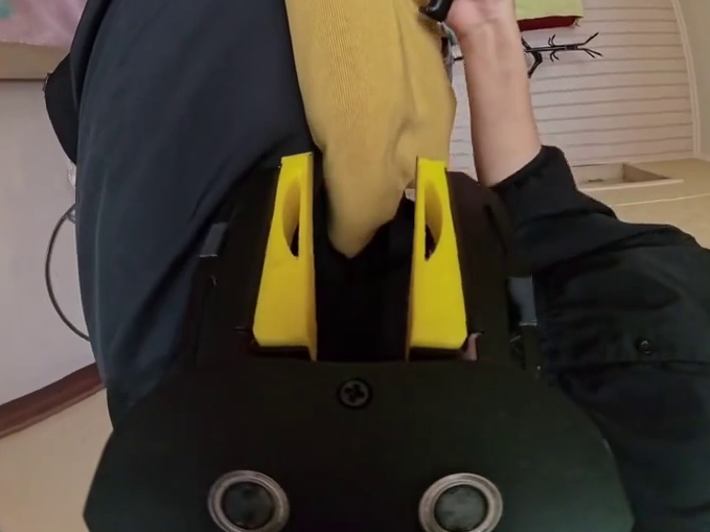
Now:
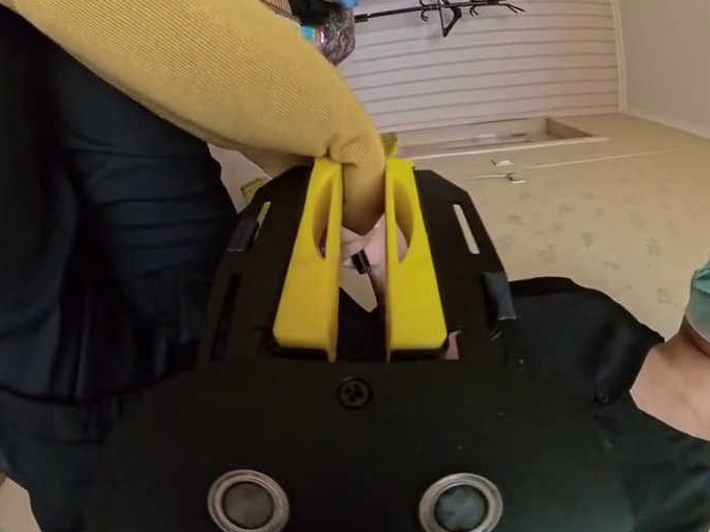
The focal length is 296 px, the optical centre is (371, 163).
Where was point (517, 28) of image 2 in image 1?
[595, 73]
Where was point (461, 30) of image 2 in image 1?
[542, 75]
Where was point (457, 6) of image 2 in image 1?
[538, 51]
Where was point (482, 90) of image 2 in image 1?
[562, 134]
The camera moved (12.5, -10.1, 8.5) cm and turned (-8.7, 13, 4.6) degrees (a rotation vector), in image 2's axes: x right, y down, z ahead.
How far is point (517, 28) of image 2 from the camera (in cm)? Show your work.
Same point in image 1: (595, 73)
Lens distortion: too large to triangulate
Depth ≈ 253.3 cm
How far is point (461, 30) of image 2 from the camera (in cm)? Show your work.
Same point in image 1: (542, 75)
Lens distortion: too large to triangulate
Depth ≈ 259.6 cm
